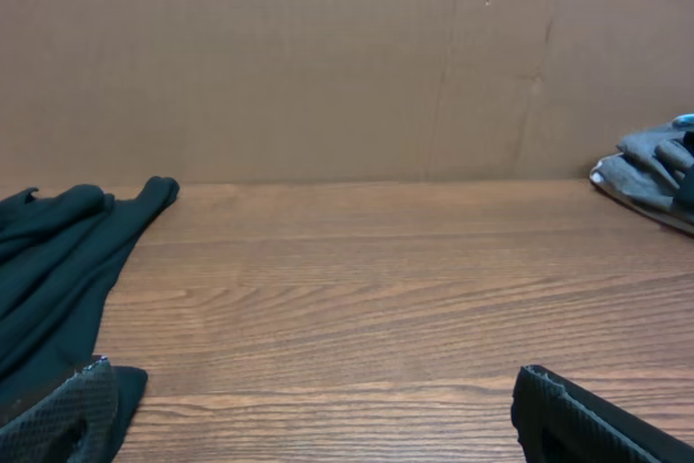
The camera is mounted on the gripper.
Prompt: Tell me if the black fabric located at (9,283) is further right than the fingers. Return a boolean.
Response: False

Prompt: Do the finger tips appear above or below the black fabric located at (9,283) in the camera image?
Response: Below

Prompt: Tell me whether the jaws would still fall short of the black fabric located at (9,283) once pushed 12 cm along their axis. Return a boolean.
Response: True

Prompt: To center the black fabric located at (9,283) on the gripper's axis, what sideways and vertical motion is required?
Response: Left 28.4 cm, down 13.8 cm

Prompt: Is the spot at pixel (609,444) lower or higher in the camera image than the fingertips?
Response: Lower

